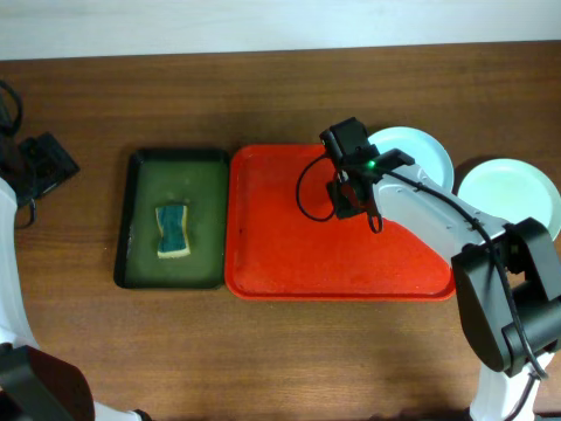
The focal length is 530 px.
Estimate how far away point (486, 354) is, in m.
0.519
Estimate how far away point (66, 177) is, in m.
0.697
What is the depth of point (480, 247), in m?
0.495
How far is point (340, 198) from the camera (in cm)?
85.1
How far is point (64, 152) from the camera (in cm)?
71.3
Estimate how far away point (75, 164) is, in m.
0.716
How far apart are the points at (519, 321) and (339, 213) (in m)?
0.394
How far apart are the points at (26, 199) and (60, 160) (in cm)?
6.9
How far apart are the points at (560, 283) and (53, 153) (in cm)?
62.3
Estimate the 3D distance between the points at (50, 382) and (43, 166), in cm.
34.8
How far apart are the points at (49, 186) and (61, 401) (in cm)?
33.7
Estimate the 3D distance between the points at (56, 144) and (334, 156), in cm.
37.7
